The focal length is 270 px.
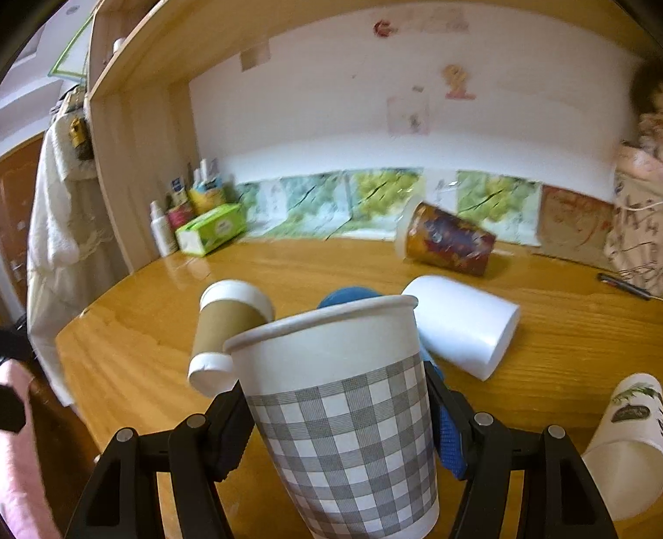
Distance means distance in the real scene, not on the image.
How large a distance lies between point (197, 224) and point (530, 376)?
55.9 cm

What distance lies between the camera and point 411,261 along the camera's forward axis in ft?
1.15

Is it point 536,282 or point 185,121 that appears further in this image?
point 185,121

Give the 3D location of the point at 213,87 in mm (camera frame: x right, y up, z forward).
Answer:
(-295, 463, 513)

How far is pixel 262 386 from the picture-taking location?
6.6cm

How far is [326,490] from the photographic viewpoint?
56mm

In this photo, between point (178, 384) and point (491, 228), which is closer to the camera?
point (178, 384)

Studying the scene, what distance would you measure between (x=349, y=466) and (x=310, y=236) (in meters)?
0.44

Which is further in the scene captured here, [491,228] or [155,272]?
[155,272]

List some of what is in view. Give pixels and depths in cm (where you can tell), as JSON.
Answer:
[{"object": "grey-checked paper cup", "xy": [341, 424], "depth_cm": 5.8}, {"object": "wooden table", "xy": [141, 337], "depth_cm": 27.9}, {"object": "leaf-print cup", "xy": [628, 446]}]

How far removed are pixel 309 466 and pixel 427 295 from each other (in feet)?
0.53

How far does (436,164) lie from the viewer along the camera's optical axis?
1.364 feet

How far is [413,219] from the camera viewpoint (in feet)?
0.99

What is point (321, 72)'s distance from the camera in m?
0.41

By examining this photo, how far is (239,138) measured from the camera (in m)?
0.56

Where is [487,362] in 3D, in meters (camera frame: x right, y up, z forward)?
(0.101, -0.059, 0.146)

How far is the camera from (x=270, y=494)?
11.7 cm

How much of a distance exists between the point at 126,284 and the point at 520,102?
0.82m
